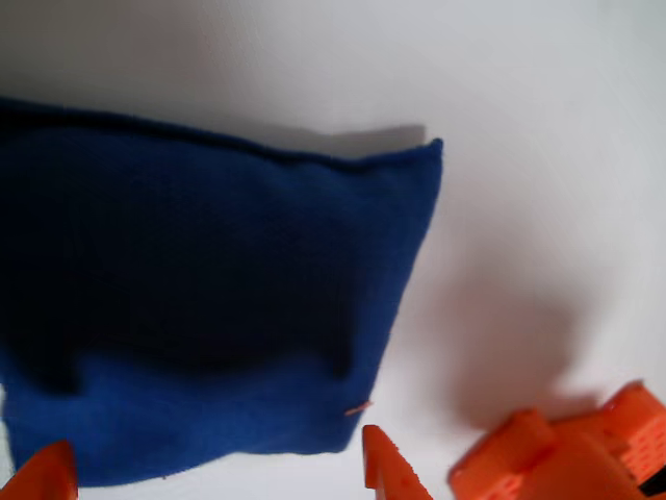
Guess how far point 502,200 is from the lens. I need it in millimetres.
Depth: 117 mm.
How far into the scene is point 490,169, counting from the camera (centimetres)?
It's about 11.1 cm away.
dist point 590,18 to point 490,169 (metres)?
Roughly 0.050 m in a straight line.
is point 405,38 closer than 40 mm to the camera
no
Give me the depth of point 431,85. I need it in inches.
Somewhere near 3.9 in.
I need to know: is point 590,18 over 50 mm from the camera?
yes
